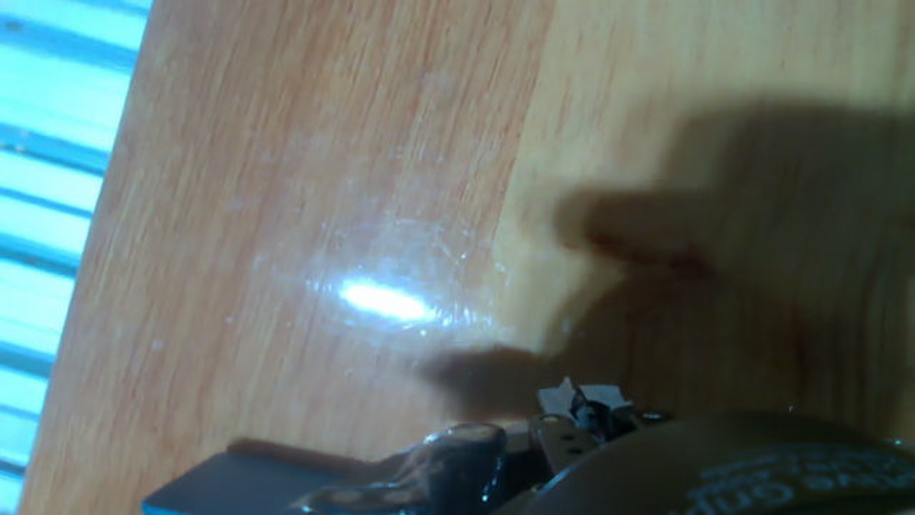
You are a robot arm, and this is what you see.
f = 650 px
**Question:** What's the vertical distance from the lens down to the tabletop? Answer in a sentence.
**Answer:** It's 0.27 metres up.

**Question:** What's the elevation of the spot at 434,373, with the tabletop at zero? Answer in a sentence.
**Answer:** It's 0.00 metres up.

